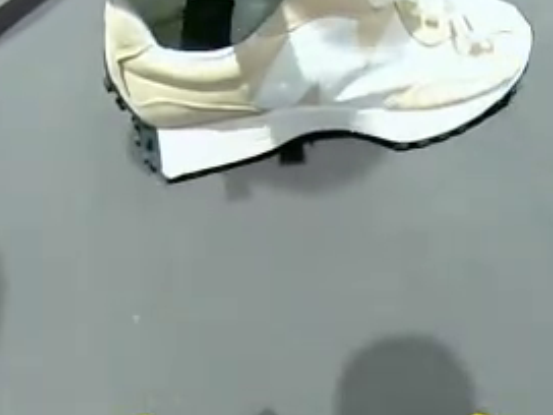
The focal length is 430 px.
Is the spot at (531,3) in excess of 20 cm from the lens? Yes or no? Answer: yes
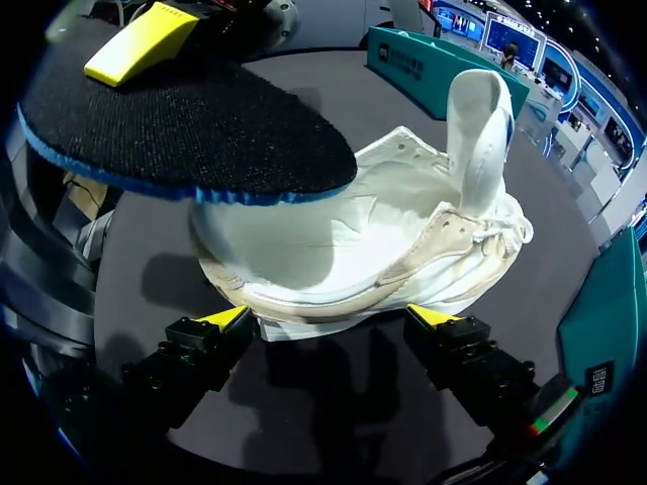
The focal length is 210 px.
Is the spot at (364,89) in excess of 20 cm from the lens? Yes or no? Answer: yes
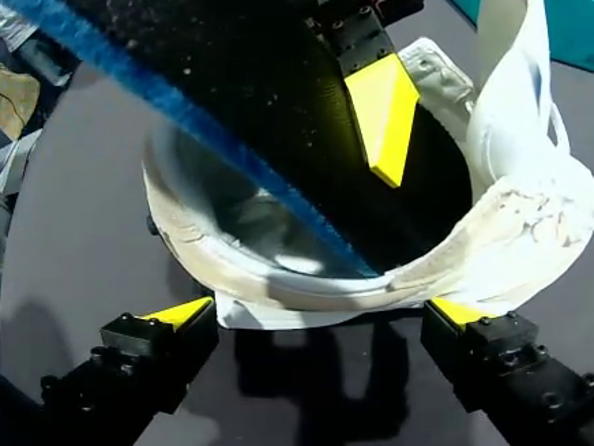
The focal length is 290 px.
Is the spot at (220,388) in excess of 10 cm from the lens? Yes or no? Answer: yes
